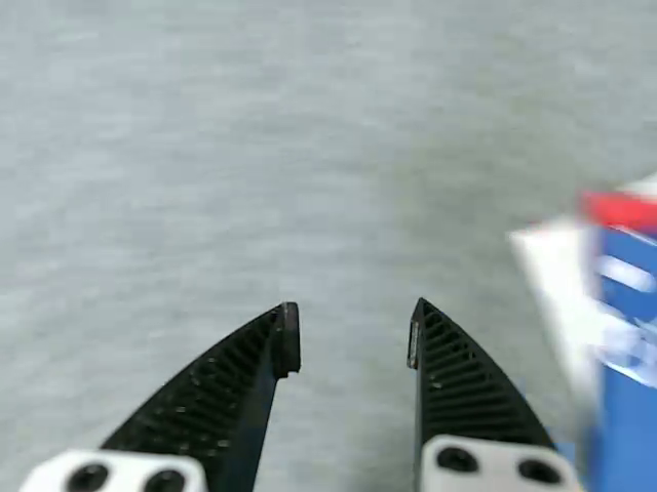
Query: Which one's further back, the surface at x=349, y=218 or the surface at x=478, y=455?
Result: the surface at x=349, y=218
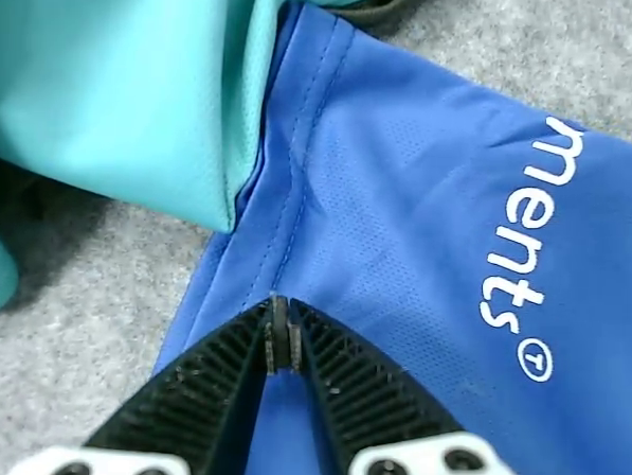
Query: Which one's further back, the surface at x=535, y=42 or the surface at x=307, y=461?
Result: the surface at x=535, y=42
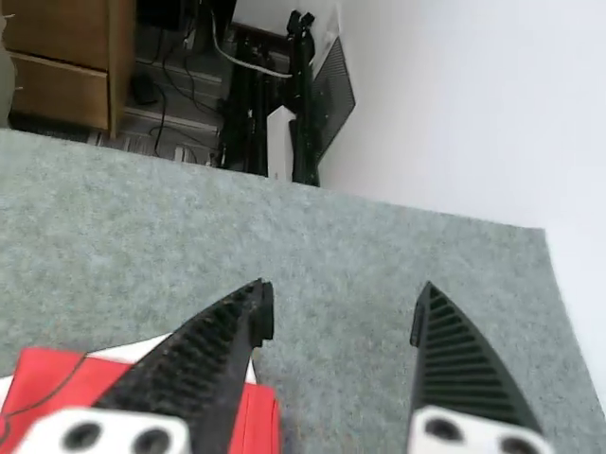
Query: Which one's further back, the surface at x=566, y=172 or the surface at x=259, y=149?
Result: the surface at x=259, y=149
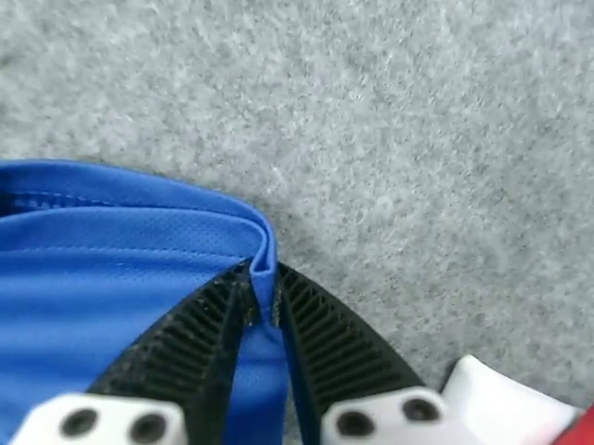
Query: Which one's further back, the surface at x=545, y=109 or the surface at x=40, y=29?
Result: the surface at x=545, y=109
